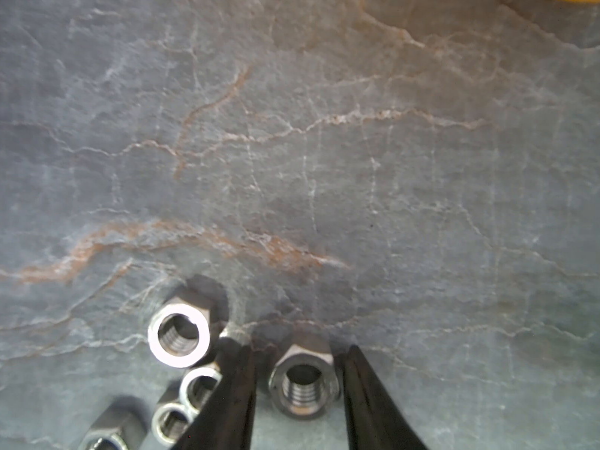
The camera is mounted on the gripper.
How far away does the surface at 500,332 sit from the point where this was shot, in centimetres? Use a full sentence. As far as I can tell, the surface at 500,332 is 9.7 cm from the camera.
Q: distance between the surface at 500,332 and the surface at 317,44, in centimetres? Use a full sentence. The segment joining the surface at 500,332 and the surface at 317,44 has a length of 12.0 cm.
Quick one: depth of the surface at 77,163, in centimetres? Use a full sentence. The camera is separated from the surface at 77,163 by 8.8 cm.
